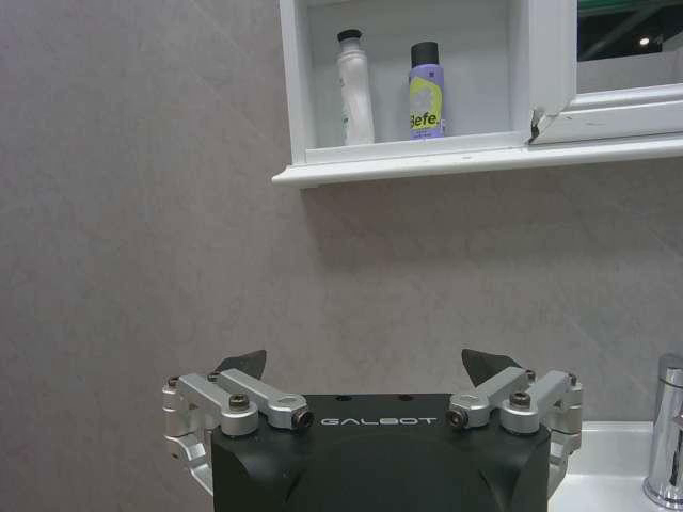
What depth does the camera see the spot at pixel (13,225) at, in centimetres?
Approximately 68.9 cm.
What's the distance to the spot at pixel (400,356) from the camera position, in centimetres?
Estimated at 63.7 cm.
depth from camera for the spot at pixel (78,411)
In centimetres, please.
Around 72.6 cm.
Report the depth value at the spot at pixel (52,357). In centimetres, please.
The camera is 71.7 cm from the spot at pixel (52,357).
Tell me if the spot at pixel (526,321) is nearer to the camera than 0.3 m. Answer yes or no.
no
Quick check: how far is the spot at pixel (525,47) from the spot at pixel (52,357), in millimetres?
I get 852 mm.
